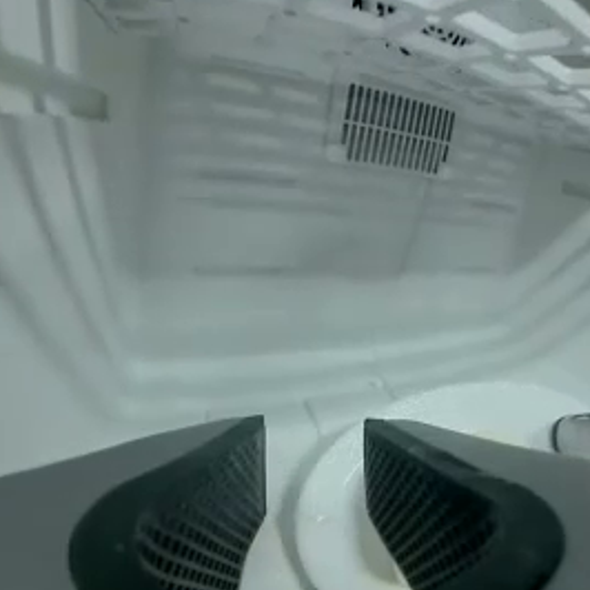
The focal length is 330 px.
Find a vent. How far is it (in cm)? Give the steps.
Position in the image: (389, 125)
Opposite edges: (390, 166), (403, 94)
Size in the image = sqrt((403 - 390)**2 + (166 - 94)**2) = 73 px
Physical size ~ 4.9 cm
Distance from the camera = focal length * physical size / size in the image = 330 * 4.9 / 73 = 22.2 cm
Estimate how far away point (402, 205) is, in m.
0.233
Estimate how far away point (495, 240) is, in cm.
27.9
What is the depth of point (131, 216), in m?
0.169
